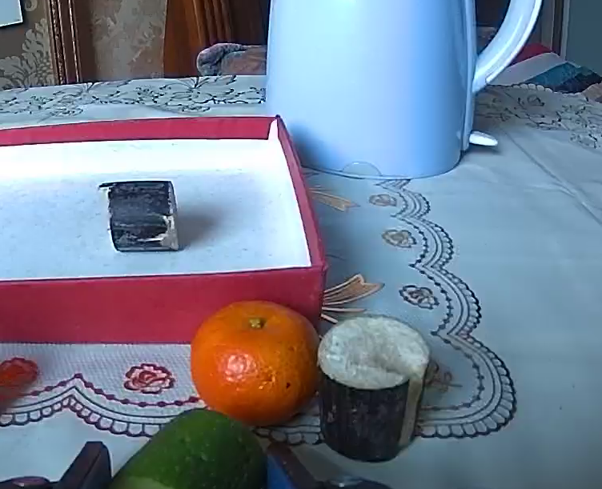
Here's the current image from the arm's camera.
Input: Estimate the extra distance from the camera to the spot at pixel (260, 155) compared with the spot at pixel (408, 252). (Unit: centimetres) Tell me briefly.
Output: Looks like 7.9 cm.
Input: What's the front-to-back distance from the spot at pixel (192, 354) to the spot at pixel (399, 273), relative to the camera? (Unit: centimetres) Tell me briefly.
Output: Around 9.4 cm deeper.
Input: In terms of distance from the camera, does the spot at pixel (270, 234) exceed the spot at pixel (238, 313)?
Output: yes
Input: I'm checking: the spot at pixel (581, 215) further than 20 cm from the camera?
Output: yes
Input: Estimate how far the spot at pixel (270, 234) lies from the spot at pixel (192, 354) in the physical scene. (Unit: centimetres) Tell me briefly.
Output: Roughly 12.5 cm.
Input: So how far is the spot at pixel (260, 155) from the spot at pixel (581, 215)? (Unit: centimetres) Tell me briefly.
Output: roughly 21.6 cm
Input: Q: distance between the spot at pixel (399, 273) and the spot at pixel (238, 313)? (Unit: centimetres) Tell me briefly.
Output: Around 11.4 cm.
